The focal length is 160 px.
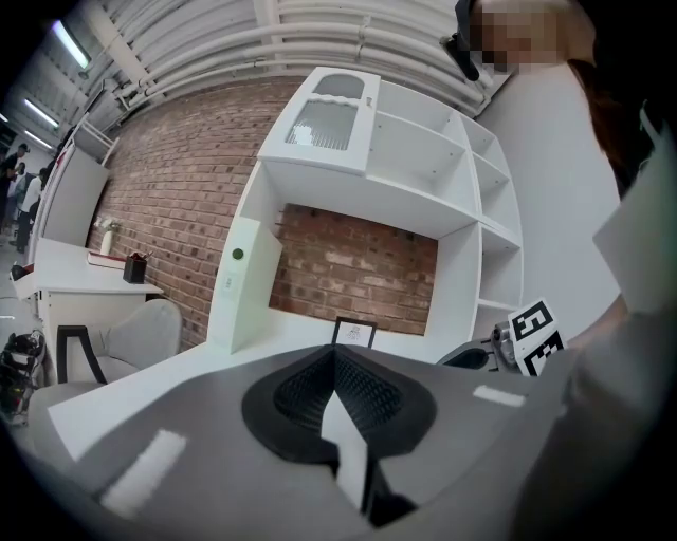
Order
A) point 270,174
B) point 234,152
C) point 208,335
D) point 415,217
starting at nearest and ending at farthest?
1. point 208,335
2. point 270,174
3. point 415,217
4. point 234,152

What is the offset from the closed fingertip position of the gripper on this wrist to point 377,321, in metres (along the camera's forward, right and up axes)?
(0.552, 0.177, -0.185)

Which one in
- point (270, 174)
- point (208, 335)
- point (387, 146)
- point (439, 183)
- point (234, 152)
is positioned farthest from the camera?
point (234, 152)

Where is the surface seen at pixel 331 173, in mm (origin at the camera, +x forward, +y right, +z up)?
(399, -8, 256)

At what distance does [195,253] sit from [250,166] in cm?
52.6

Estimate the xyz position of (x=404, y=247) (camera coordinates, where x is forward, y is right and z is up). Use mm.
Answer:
(704, 326, 91)

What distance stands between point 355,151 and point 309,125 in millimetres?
186

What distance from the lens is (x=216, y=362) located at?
0.26 metres

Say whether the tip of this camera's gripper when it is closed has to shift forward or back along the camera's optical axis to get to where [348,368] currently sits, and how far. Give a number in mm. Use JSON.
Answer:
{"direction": "back", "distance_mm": 21}

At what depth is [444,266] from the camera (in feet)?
1.83

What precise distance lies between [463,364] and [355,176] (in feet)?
1.53

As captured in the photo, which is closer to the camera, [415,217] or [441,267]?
[415,217]

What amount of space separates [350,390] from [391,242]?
694mm

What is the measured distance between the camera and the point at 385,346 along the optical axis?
1.872 feet

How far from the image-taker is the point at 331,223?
69.3cm

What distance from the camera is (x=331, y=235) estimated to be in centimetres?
68.7

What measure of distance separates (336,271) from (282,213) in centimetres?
35.5

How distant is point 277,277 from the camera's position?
2.147 ft

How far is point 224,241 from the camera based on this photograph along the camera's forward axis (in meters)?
0.65

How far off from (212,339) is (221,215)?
617 mm

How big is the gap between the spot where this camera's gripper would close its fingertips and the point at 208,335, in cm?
38.0

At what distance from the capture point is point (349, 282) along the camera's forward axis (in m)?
0.67

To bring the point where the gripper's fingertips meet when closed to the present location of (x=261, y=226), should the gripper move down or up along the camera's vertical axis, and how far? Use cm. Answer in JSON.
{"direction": "up", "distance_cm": 15.1}

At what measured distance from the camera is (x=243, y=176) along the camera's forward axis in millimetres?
692

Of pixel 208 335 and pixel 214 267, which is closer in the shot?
pixel 208 335

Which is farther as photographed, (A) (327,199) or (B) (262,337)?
(A) (327,199)

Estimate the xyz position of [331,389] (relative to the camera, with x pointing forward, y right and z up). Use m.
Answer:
(0.098, -0.002, -0.088)
